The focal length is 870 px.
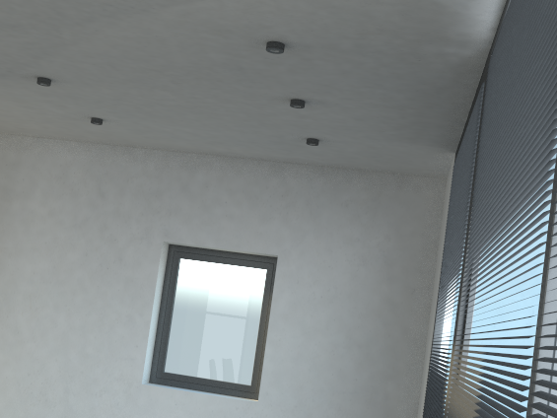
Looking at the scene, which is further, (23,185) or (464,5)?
(23,185)

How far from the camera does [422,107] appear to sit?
15.2 ft

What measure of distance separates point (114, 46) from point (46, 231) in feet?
9.60

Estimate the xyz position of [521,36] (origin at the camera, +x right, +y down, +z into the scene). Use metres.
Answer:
(0.64, -0.46, 2.42)

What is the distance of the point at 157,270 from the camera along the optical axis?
6634 mm

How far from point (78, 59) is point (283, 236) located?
249cm

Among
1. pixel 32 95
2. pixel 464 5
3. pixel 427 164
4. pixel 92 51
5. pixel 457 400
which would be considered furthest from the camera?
pixel 427 164

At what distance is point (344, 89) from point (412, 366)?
258cm

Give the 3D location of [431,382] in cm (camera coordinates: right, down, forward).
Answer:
(83, 94, 478)

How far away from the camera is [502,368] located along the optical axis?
2127 millimetres

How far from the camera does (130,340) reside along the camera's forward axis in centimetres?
658

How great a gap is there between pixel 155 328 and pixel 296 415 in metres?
1.29

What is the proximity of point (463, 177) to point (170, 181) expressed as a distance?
304 cm

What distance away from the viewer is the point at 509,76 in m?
2.58

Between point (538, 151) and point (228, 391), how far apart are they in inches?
203

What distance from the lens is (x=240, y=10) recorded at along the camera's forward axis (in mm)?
3540

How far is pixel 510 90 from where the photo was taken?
8.27 ft

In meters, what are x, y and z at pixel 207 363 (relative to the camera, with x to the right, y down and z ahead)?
(-0.55, 1.19, 6.69)

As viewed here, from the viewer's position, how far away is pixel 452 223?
15.9 ft

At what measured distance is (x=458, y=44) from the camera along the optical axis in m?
3.64

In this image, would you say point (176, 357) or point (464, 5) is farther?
point (176, 357)

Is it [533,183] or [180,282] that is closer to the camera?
[533,183]

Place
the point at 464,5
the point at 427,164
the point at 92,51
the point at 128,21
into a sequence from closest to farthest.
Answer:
the point at 464,5
the point at 128,21
the point at 92,51
the point at 427,164
